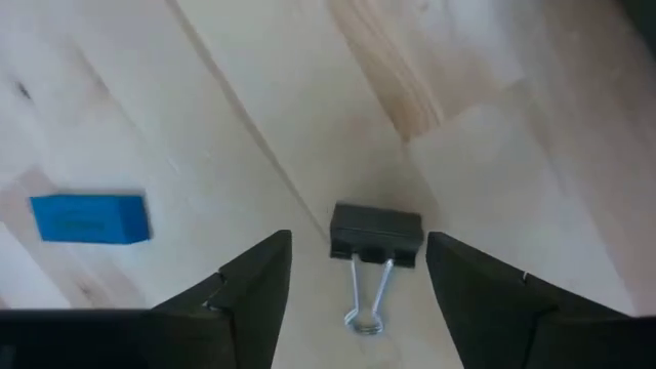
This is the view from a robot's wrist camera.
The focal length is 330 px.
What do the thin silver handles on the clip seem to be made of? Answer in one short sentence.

They seem to be made of metal wire.

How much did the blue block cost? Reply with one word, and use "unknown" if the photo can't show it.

Unknown

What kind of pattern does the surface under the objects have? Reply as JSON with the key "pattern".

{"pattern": "wood grain"}

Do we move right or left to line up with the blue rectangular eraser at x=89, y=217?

Left.

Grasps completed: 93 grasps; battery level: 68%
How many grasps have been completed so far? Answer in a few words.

93 grasps

